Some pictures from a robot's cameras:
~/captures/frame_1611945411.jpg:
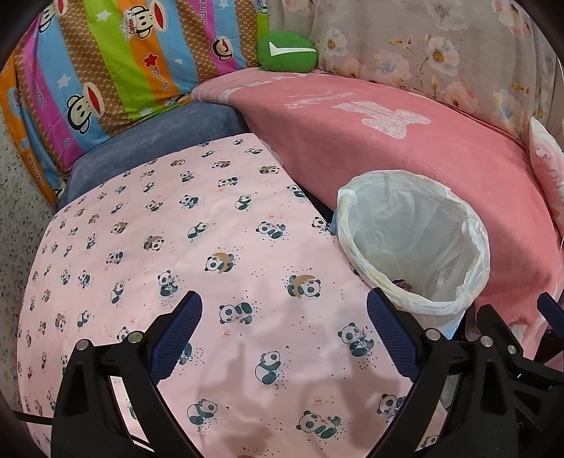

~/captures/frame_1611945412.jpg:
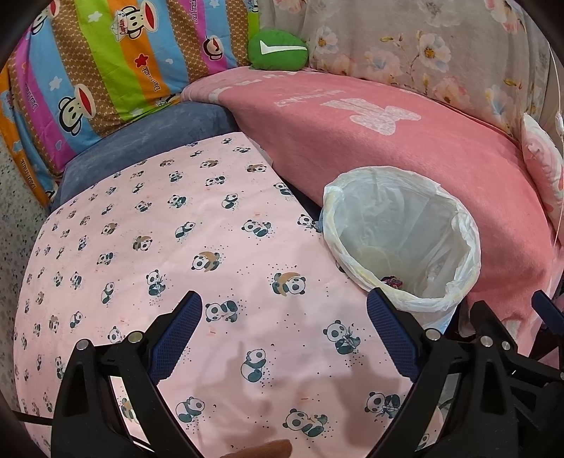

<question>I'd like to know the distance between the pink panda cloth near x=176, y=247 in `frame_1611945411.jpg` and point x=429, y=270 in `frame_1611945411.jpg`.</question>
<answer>Somewhere around 45.0 cm.</answer>
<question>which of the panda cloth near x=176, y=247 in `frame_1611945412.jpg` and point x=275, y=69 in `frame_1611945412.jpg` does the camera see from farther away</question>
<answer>point x=275, y=69 in `frame_1611945412.jpg`</answer>
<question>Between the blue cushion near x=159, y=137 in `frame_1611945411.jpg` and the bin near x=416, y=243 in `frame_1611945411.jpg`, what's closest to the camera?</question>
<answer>That would be the bin.</answer>
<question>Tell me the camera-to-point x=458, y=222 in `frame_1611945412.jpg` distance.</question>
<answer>Its depth is about 25.6 cm.</answer>
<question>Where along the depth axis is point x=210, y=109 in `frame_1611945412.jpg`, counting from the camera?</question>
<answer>It's about 71.6 cm away.</answer>
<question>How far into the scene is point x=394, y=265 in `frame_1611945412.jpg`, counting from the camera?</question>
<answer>I'd estimate 42.7 cm.</answer>
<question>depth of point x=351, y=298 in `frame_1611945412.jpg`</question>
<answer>Roughly 20.8 cm.</answer>
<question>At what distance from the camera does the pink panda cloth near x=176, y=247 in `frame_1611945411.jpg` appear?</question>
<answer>Roughly 26.8 cm.</answer>
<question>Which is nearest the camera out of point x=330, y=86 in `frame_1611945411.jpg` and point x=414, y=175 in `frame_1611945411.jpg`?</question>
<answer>Going with point x=414, y=175 in `frame_1611945411.jpg`.</answer>
